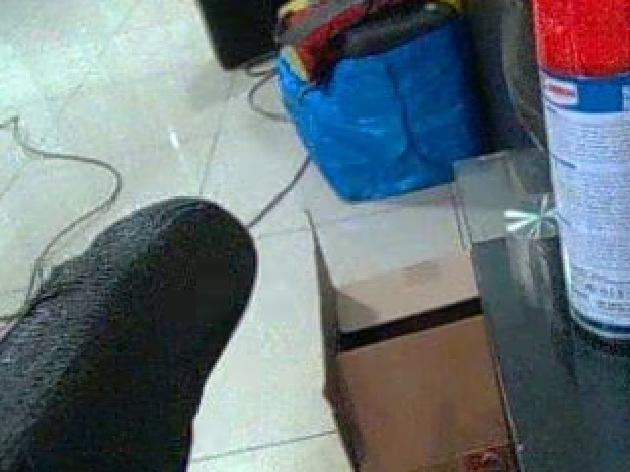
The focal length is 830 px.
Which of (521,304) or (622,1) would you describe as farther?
(521,304)

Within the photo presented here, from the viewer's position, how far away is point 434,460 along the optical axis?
0.78 m

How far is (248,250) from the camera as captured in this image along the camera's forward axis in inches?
4.23

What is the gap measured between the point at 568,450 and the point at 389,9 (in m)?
1.13

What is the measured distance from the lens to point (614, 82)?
298mm

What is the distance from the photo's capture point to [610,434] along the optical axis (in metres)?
0.35

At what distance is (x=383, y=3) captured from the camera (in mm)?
1371

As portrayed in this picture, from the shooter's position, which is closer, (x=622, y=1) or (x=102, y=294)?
(x=102, y=294)

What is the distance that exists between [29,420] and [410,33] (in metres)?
1.32

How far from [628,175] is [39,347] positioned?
29.7cm

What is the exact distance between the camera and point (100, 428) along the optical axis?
0.229 ft

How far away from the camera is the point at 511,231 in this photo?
19.12 inches

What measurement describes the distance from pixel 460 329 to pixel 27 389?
2.702 ft

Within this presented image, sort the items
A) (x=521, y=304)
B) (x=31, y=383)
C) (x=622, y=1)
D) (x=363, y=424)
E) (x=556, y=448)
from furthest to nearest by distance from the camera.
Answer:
(x=363, y=424) → (x=521, y=304) → (x=556, y=448) → (x=622, y=1) → (x=31, y=383)

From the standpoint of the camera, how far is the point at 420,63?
1.34 meters

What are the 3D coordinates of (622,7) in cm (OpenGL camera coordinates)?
(11.2, 8.4, -28.2)

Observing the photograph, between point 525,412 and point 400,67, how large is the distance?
3.382 feet

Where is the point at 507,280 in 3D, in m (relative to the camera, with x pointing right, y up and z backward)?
(0.109, -0.026, -0.457)

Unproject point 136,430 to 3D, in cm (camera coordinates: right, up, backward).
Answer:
(-1.5, -1.7, -7.5)

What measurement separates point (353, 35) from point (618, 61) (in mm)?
1111

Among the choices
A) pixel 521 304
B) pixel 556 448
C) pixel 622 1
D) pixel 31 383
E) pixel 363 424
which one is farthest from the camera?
pixel 363 424

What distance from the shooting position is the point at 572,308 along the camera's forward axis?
1.278 ft

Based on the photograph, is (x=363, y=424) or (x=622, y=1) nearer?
(x=622, y=1)
